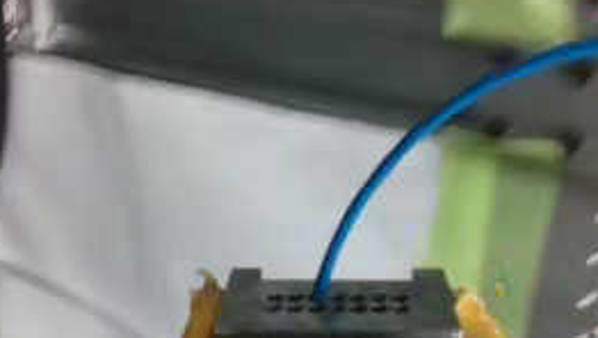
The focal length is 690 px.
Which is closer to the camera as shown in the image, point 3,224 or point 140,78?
point 140,78

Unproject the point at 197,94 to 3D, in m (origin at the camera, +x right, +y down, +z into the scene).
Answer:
(-0.056, -0.040, 0.385)

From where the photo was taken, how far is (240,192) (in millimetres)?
382

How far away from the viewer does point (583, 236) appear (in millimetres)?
280

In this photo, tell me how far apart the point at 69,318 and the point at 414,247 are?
299mm

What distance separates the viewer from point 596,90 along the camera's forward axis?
266 millimetres

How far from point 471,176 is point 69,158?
0.912ft

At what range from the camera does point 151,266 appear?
0.44 m

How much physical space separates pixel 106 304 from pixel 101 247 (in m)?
0.04

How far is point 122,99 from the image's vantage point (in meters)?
0.42

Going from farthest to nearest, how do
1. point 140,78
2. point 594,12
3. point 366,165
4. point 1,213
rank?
1. point 1,213
2. point 140,78
3. point 366,165
4. point 594,12

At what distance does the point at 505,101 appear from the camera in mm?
287

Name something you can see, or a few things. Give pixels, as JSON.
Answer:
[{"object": "blue cable", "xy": [396, 156]}, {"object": "black connector", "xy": [336, 327]}]

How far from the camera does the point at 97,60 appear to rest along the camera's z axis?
16.81 inches

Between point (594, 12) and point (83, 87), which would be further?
point (83, 87)

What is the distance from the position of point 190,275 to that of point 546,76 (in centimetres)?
24.4

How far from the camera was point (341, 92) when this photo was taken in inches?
13.27

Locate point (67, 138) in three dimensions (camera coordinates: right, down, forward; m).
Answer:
(-0.151, -0.020, 0.458)
